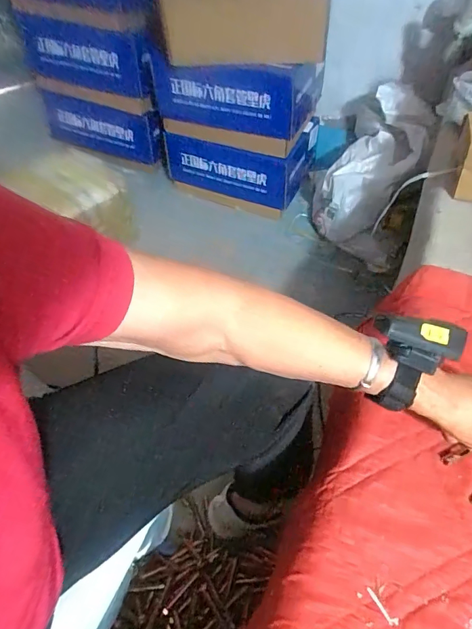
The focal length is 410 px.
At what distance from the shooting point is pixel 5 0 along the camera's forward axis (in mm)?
1404

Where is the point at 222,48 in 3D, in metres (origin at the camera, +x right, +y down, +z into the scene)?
(-0.033, -0.731, 1.109)

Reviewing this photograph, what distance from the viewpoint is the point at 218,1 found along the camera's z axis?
1008 millimetres

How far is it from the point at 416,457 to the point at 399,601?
126 mm

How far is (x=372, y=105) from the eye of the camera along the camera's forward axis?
118.5 centimetres

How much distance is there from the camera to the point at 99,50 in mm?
1139

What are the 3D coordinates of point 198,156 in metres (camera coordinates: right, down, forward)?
(-0.106, -0.473, 1.214)

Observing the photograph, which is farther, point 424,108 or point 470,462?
point 424,108

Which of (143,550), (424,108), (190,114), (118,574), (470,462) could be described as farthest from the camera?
(190,114)

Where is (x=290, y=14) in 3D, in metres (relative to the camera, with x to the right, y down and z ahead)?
(0.130, -0.696, 0.926)

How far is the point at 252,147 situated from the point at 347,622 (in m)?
1.064

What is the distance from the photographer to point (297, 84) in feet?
3.660

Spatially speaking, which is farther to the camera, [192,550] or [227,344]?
[192,550]

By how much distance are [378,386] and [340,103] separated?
4.186 feet

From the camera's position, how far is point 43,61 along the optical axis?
1246mm

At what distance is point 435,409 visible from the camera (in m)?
0.340

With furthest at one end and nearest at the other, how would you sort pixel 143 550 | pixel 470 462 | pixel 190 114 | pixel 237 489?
pixel 190 114 > pixel 237 489 > pixel 143 550 > pixel 470 462

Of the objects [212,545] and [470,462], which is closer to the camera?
[470,462]

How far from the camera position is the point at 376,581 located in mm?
348

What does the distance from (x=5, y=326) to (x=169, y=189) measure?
123.6cm

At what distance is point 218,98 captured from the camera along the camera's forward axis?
3.417 feet

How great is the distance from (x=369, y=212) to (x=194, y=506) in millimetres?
828

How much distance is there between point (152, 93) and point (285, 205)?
1.589 ft
